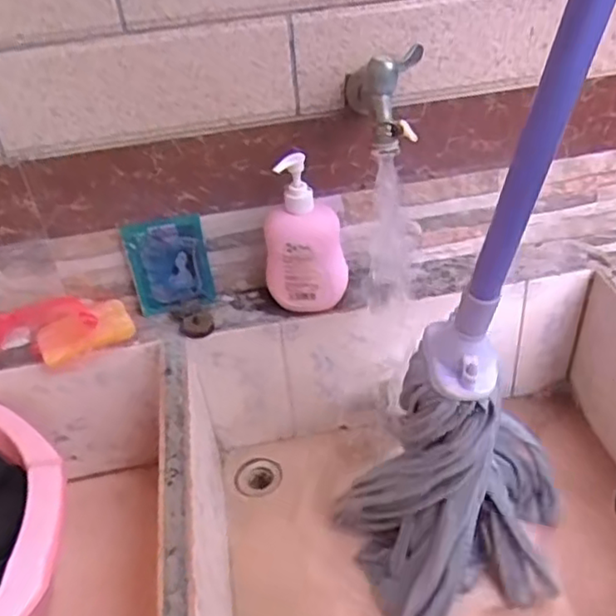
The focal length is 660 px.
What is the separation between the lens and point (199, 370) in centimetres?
79.1

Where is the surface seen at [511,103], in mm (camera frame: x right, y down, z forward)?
(228, -229, 741)

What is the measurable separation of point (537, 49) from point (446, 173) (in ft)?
0.522

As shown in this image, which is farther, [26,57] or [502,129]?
[502,129]

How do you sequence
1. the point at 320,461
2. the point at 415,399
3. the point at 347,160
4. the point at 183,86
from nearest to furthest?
the point at 415,399
the point at 183,86
the point at 347,160
the point at 320,461

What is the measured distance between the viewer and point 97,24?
0.612m

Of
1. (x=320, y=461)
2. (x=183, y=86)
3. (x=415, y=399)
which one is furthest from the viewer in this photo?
(x=320, y=461)

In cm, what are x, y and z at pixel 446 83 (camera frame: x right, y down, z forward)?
(14.8, -24.0, 70.6)

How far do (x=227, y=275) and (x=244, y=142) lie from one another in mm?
176

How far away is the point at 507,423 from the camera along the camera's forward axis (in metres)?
0.728

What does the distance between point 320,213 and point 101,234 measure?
24.9cm

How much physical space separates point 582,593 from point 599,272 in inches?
14.48

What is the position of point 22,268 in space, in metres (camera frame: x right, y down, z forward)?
(-0.330, -0.045, 0.761)

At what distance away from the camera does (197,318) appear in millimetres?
772

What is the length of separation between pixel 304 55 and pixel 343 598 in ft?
1.863

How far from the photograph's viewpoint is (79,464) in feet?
2.775

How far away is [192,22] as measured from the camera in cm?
62.2

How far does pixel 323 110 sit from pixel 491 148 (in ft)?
0.693

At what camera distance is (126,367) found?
77.6cm

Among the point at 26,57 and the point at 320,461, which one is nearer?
the point at 26,57

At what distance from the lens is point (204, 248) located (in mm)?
780

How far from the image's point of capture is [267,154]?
71.9cm

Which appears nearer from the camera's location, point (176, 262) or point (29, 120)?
point (29, 120)
